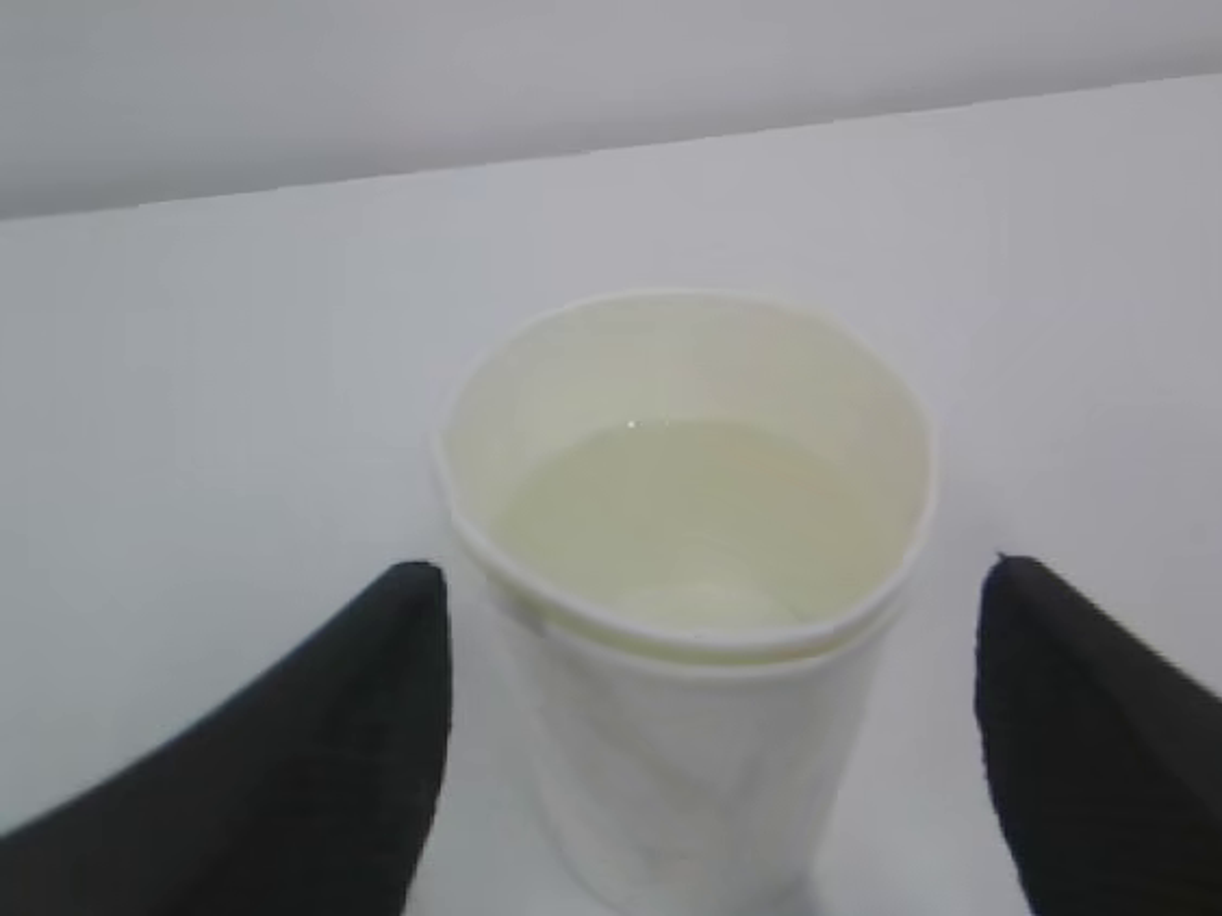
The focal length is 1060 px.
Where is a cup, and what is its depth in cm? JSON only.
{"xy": [686, 747], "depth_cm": 15.9}
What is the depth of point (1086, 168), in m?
0.412
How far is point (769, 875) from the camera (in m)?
0.184
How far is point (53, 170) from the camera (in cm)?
40.4
